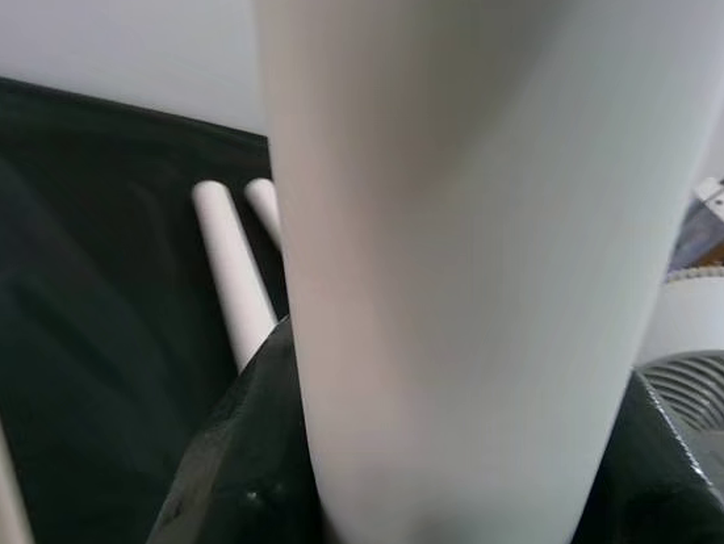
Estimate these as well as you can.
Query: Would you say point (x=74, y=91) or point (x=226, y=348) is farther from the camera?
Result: point (x=74, y=91)
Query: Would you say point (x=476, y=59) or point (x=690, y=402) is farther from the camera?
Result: point (x=690, y=402)
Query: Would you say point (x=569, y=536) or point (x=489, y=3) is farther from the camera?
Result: point (x=569, y=536)
